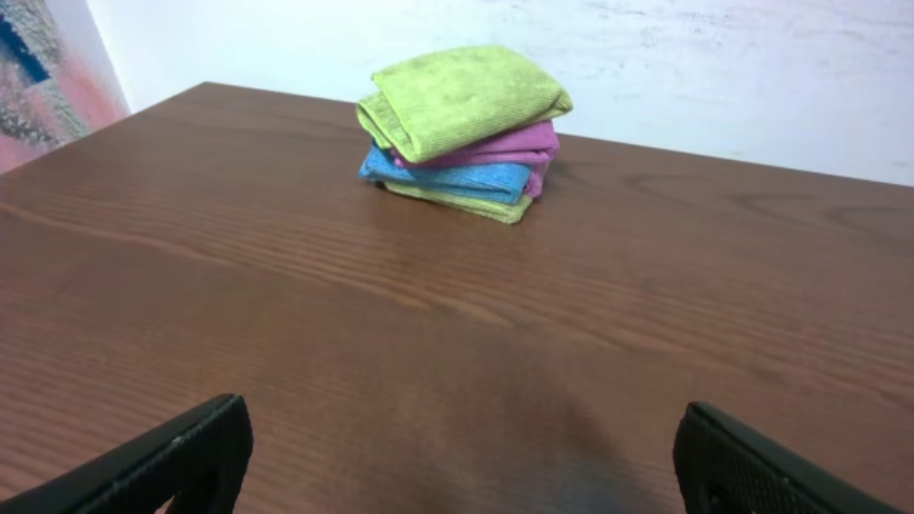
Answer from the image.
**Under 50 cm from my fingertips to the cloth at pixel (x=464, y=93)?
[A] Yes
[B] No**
A

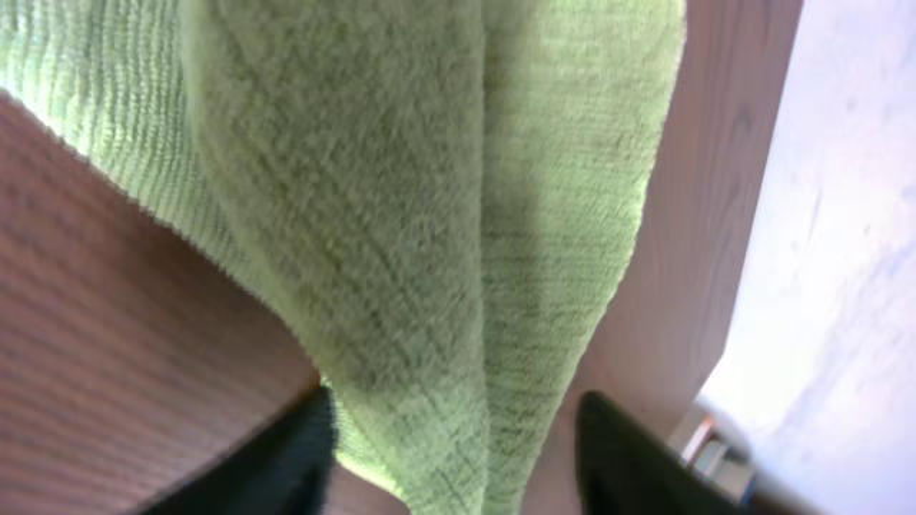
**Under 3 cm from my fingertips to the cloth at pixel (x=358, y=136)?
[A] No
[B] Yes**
A

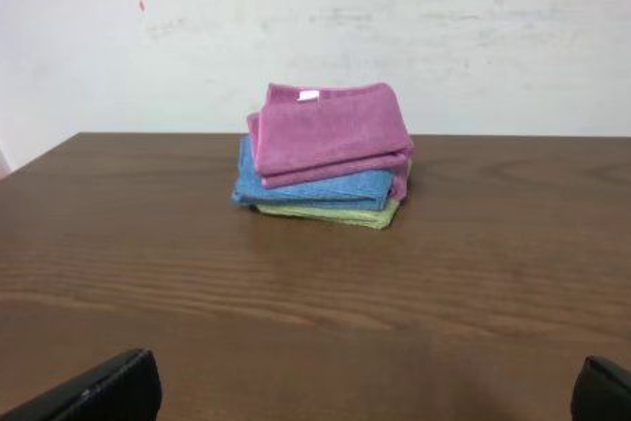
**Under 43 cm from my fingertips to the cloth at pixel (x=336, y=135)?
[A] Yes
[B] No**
A

